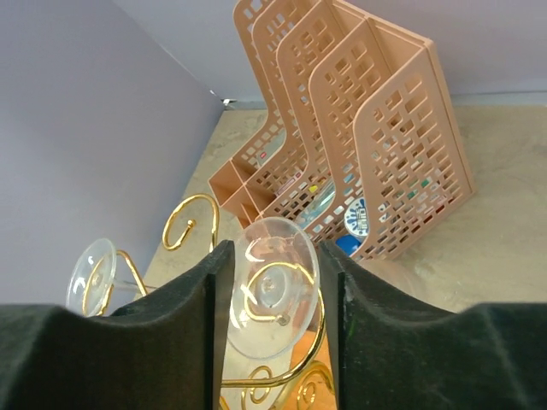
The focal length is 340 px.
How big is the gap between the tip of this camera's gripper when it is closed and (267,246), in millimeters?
17

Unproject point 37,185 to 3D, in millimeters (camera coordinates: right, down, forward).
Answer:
(-478, -47, 655)

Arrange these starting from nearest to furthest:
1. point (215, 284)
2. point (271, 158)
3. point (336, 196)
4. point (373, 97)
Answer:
point (215, 284) < point (373, 97) < point (336, 196) < point (271, 158)

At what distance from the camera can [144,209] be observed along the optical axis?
82.6 centimetres

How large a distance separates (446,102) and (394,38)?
0.074 metres

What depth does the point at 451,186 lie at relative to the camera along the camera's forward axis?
42.0 centimetres

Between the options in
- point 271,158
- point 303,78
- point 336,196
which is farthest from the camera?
point 271,158

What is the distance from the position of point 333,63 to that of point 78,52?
594mm

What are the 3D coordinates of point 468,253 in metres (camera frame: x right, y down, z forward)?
(0.246, 0.057, 0.432)

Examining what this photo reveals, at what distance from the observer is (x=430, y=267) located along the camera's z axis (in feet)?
1.480

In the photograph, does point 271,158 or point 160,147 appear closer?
point 271,158

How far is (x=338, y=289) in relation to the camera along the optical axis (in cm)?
10.7

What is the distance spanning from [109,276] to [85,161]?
554 mm

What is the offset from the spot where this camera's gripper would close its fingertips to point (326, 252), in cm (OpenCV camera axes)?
(2.0, 0.1, -1.8)

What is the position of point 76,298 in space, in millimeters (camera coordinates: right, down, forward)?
(-168, 74, 276)

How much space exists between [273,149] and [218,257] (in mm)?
533

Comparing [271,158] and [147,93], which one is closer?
[271,158]

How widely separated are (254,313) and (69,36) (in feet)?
2.430

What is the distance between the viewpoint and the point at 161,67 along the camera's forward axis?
79.3 centimetres

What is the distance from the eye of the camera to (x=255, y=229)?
0.574ft

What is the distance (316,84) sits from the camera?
13.09 inches

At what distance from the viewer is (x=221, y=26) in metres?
0.635

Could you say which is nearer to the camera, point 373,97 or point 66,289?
point 373,97

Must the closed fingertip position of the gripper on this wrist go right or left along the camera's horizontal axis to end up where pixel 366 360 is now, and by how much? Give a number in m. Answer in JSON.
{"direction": "right", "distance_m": 0.021}

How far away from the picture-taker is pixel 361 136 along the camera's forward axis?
29.0 centimetres

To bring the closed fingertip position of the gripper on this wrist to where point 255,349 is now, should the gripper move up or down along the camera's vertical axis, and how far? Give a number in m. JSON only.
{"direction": "down", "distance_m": 0.047}

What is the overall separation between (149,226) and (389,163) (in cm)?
67.3
